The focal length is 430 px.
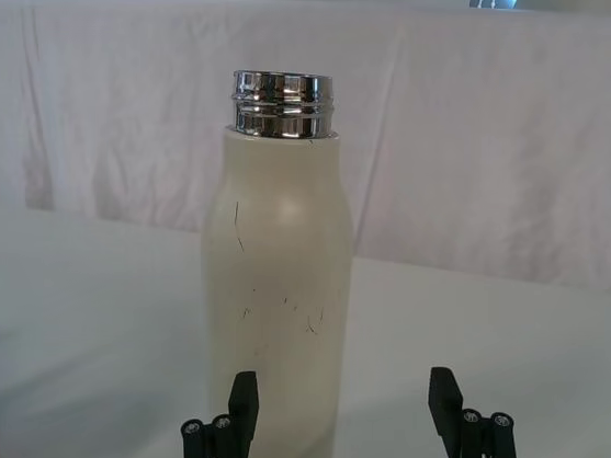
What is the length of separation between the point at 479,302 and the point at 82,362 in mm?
389

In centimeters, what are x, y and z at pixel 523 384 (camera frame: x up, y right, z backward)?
(-12.6, 17.8, -33.7)

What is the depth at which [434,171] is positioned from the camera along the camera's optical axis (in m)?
0.559

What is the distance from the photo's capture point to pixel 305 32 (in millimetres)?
549

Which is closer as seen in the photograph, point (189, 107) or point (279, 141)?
point (279, 141)

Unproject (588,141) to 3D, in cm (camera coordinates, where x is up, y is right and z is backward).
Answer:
(10.6, 34.2, -50.5)

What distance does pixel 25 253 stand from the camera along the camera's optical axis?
0.545m

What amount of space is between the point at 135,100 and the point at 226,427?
60.1 centimetres

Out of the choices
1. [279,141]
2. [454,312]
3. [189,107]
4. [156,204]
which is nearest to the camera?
[279,141]

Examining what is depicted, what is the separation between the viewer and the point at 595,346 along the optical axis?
15.35 inches

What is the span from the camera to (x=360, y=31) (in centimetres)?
53.1

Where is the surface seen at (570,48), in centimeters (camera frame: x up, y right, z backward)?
(20.6, 30.3, -48.1)

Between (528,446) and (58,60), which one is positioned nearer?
(528,446)

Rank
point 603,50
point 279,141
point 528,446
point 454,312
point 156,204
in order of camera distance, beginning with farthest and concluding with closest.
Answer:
1. point 156,204
2. point 603,50
3. point 454,312
4. point 528,446
5. point 279,141

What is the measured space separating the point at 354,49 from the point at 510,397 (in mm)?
426

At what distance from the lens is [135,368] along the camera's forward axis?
0.343 m

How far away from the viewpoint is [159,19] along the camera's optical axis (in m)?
0.601

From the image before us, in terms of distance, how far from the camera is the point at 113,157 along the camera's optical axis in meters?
0.685

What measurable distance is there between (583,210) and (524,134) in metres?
0.126

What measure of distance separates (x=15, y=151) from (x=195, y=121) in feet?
1.089

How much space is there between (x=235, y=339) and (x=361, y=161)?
1.399ft

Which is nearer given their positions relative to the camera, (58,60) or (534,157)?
(534,157)

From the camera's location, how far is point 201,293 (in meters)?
0.464
